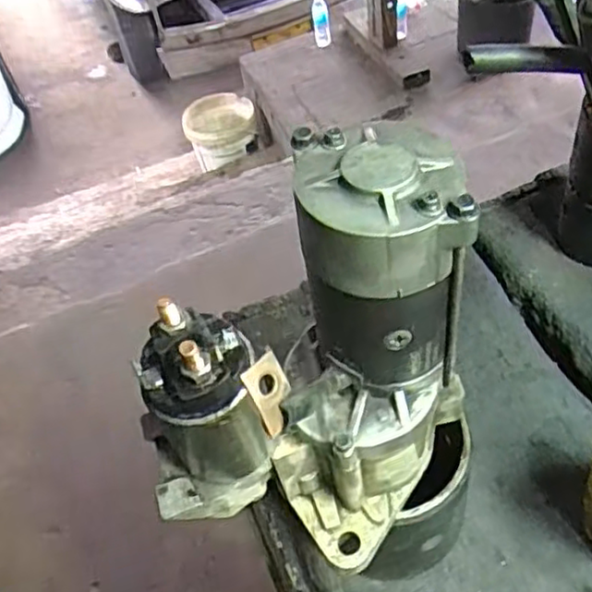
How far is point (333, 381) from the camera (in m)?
0.303
